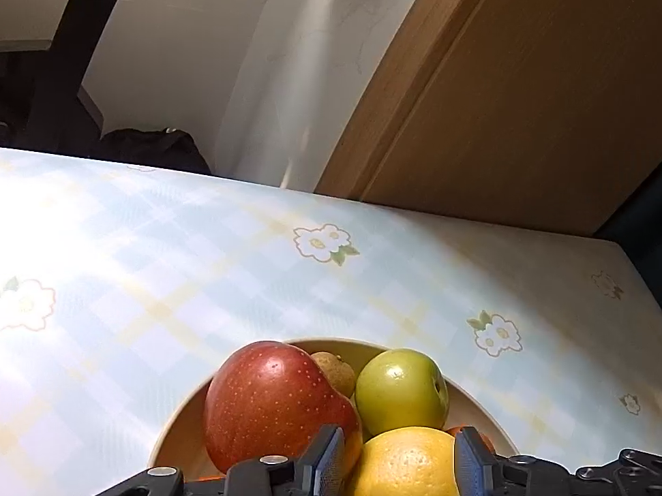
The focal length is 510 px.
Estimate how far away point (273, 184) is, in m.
0.626
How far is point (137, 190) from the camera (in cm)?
29.1
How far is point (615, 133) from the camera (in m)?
0.433
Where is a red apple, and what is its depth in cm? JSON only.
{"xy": [268, 401], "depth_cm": 18.3}
